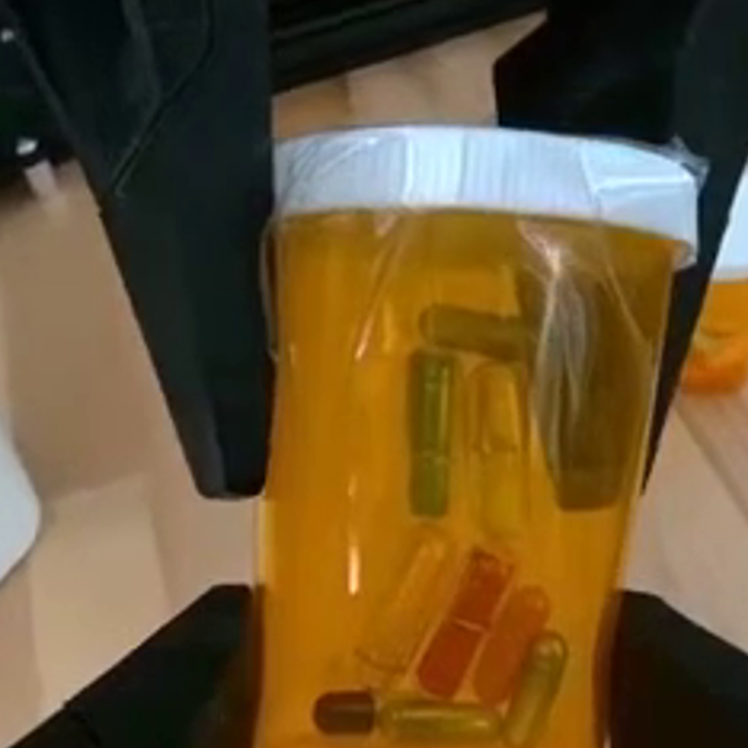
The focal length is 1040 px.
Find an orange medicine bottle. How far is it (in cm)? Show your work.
Pixel: (436, 522)
Edge pixels: (263, 495), (630, 515)
Apparent size = √((630 - 263)² + (515 - 495)²) = 368 px
Real size ≈ 3.5 cm
Depth = focal length × real size / apparent size = 1040 × 3.5 / 368 = 9.9 cm
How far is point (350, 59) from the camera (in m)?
0.524
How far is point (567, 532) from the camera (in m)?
0.095
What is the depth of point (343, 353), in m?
0.094
